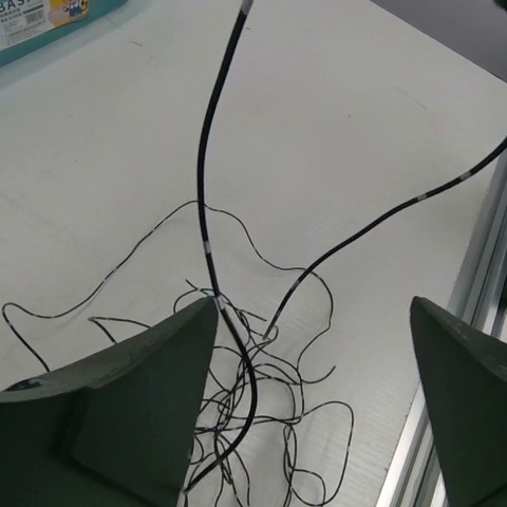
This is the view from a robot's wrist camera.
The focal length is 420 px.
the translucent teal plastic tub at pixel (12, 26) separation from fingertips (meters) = 0.39
